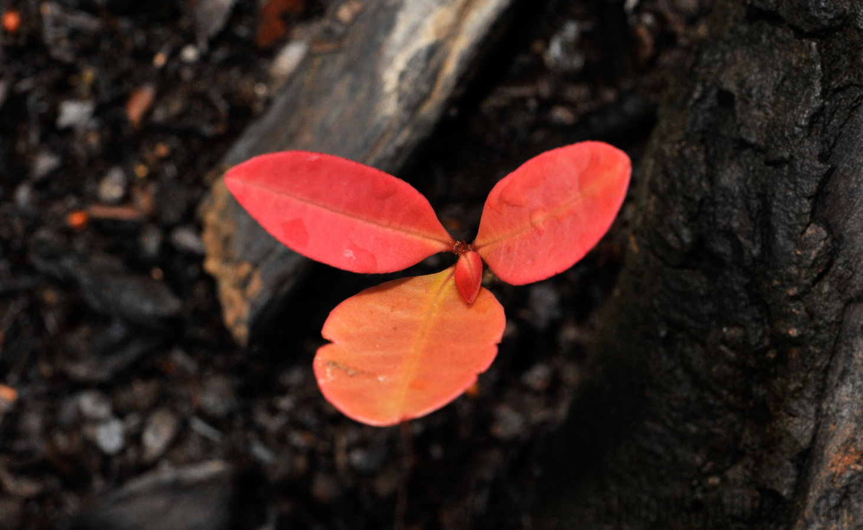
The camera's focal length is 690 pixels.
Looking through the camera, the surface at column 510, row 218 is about 10 cm away.
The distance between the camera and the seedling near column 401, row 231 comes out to 11 cm.
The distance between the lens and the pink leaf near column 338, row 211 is 10 cm.
